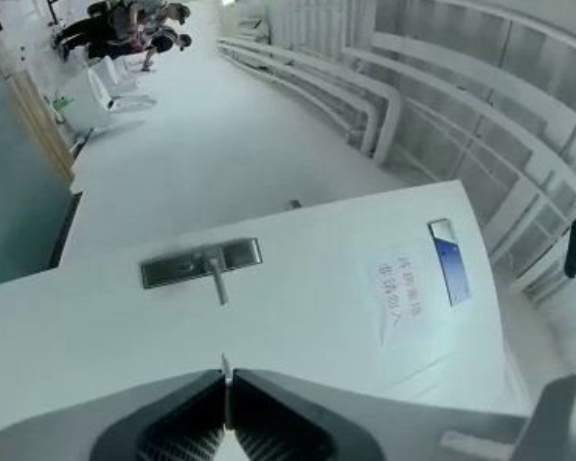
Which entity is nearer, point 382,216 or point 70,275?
point 70,275

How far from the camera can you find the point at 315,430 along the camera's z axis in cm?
5.8

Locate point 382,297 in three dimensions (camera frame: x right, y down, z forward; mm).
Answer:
(293, 193, 706)

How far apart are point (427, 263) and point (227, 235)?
0.676 m

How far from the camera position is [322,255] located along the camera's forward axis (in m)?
0.705

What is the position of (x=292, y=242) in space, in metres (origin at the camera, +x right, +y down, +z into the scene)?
(0.014, 0.036, 0.696)

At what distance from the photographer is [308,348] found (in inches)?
23.51

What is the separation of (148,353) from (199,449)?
1.850 feet

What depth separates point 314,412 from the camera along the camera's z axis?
2.52 inches

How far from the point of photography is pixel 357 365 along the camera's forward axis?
0.616m

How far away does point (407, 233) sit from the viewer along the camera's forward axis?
0.814 meters

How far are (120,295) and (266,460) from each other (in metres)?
0.637

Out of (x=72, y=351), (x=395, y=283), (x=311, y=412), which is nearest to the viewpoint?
(x=311, y=412)

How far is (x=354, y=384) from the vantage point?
1.953 feet

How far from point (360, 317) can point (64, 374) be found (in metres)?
0.878

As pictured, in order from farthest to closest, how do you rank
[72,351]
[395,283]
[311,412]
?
1. [395,283]
2. [72,351]
3. [311,412]

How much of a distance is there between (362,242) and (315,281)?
0.204 metres

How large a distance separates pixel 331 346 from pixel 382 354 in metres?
0.170

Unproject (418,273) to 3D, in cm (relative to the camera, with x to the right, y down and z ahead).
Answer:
(43.7, 13.2, 77.0)

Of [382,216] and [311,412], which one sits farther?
[382,216]

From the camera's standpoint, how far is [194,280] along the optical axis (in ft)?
1.923

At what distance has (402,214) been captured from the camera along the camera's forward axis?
83.8cm
